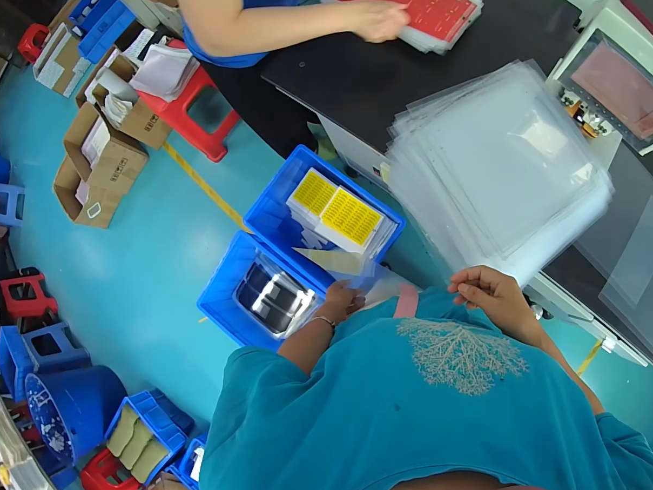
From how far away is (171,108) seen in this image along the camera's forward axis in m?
1.13

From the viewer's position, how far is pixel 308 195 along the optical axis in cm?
132.0

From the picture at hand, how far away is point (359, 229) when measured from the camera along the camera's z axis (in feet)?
3.93

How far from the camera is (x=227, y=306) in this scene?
1.34 meters

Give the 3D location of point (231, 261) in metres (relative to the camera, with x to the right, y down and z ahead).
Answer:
(-0.372, 0.064, 1.257)

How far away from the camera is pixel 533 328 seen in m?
0.35

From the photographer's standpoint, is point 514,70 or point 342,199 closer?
point 514,70

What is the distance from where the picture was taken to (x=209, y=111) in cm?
158.8

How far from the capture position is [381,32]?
0.50 meters

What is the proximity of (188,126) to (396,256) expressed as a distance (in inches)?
42.91

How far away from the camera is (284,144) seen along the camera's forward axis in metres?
1.17

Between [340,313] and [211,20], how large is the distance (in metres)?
0.57

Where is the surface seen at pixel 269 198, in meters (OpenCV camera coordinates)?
(-0.223, -0.174, 1.260)

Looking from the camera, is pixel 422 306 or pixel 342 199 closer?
pixel 422 306

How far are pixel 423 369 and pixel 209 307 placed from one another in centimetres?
112.4

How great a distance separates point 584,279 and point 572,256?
0.194 ft

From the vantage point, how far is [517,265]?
47.6 cm

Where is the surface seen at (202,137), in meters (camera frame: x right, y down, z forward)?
(-0.577, -0.468, 1.380)

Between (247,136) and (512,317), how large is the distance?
4.831 feet

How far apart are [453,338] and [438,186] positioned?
0.865ft
